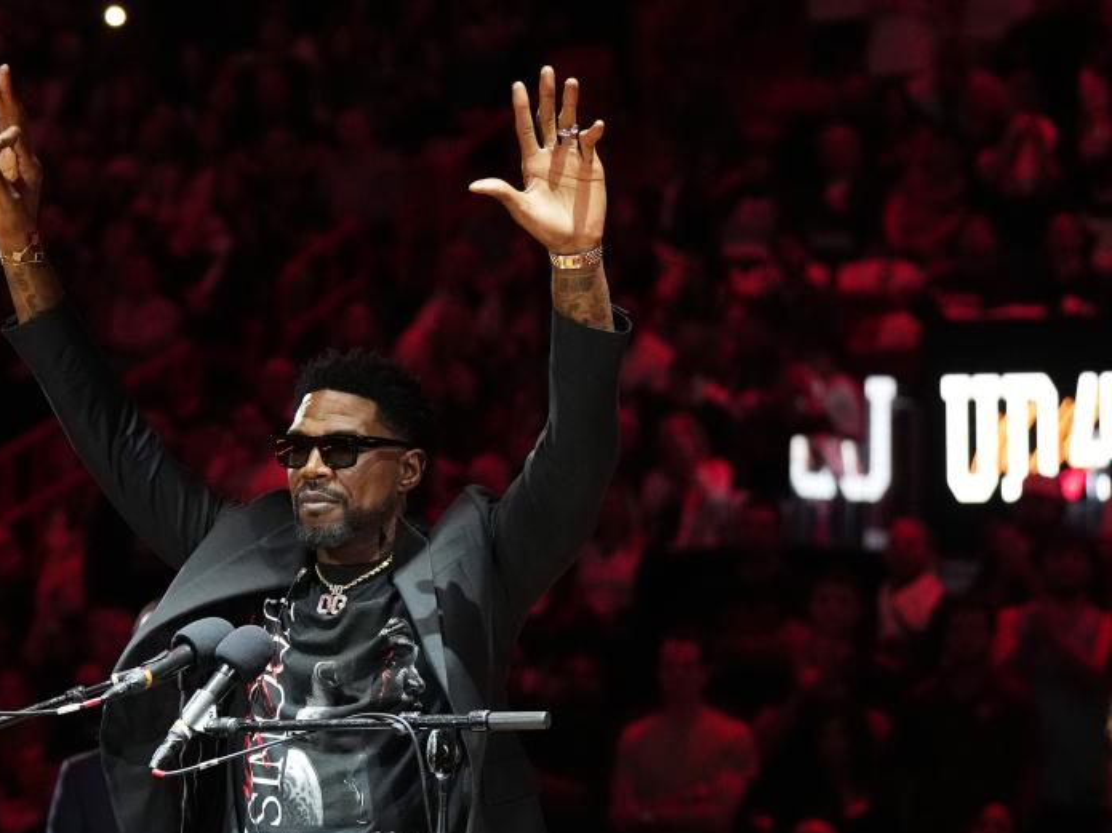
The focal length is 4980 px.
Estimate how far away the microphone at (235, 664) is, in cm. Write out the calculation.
Edges: (263, 627), (152, 772)
Physical span parallel to the image plane: about 27.0 cm
Span in the image = sqrt((263 - 152)^2 + (772 - 627)^2) = 183 px
Distance = focal length * physical span / span in the image = 4980 * 27.0 / 183 = 734.8 cm
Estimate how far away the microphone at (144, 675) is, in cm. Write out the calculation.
Edges: (55, 712), (231, 625)
Physical span parallel to the image plane: about 29.2 cm
Span in the image = sqrt((231 - 55)^2 + (712 - 625)^2) = 196 px
Distance = focal length * physical span / span in the image = 4980 * 29.2 / 196 = 741.9 cm
